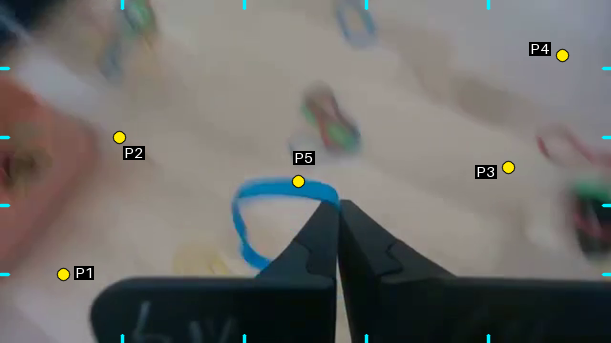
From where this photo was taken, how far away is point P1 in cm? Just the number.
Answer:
30.7
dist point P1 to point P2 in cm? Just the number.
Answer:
15.1
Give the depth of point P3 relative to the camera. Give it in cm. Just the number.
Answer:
29.3
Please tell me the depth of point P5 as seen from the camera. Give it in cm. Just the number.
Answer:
31.2
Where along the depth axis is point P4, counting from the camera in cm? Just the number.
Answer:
32.5
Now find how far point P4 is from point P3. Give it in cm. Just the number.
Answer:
14.7
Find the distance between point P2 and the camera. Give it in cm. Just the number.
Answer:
35.2
